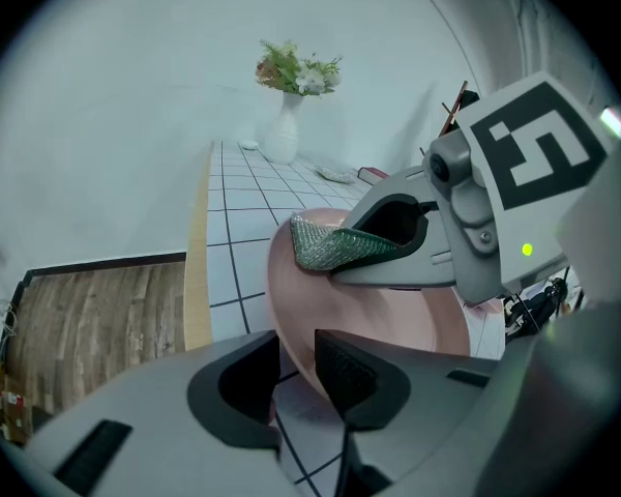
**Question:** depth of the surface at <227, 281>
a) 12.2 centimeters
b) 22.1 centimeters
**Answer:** a

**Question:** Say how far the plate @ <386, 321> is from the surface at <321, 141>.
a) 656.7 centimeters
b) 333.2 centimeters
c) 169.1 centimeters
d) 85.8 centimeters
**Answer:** d

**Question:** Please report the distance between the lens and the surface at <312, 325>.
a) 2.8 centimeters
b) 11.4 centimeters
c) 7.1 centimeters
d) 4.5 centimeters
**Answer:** b

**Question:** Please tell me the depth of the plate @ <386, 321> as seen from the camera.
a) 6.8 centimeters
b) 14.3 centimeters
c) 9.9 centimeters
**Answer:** b

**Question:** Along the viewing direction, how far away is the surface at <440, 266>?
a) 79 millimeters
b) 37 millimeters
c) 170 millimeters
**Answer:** a

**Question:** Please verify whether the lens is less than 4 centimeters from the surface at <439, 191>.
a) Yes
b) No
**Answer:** b

